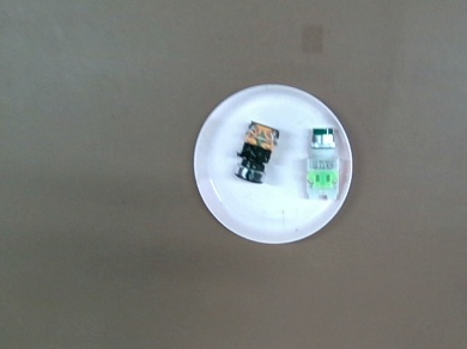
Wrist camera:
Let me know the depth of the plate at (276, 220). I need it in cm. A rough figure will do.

Somewhere near 57 cm.

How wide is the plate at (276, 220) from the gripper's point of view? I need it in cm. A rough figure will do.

That'd be about 19 cm.

